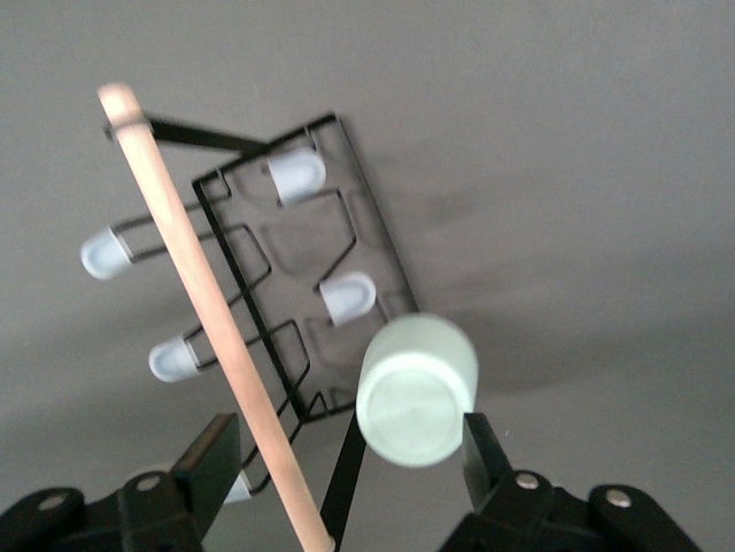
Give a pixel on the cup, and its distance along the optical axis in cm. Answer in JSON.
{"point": [415, 390], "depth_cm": 21.1}

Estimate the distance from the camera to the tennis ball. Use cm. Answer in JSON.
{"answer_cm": null}

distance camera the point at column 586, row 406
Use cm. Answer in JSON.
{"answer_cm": 37.1}

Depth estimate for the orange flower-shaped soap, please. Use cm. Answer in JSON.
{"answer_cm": null}

